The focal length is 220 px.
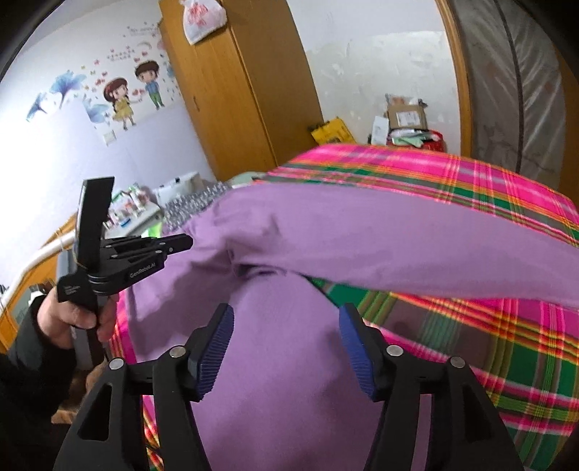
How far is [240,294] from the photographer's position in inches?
9.93

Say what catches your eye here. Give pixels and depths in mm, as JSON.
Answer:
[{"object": "cluttered white side table", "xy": [134, 210], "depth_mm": 1182}, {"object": "purple garment", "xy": [362, 236], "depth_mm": 274}]

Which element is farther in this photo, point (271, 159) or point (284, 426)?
point (271, 159)

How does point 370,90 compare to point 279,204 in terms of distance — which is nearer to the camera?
point 279,204

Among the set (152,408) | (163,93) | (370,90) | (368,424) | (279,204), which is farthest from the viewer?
(163,93)

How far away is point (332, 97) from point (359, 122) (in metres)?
0.262

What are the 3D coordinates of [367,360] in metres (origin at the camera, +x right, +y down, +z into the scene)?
(0.029, 0.042, 0.072)

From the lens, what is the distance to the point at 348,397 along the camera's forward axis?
0.136 m

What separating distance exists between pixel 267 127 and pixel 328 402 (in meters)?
1.254

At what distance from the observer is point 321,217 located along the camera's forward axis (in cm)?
33.1

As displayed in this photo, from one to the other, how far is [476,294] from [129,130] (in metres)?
1.907

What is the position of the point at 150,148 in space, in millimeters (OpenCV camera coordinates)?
(-1049, -757, 1327)

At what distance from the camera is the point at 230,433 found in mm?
131

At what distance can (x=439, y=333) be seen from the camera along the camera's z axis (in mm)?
152

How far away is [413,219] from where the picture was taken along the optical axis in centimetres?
26.7

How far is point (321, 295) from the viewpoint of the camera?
217 mm

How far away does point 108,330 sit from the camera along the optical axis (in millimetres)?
178
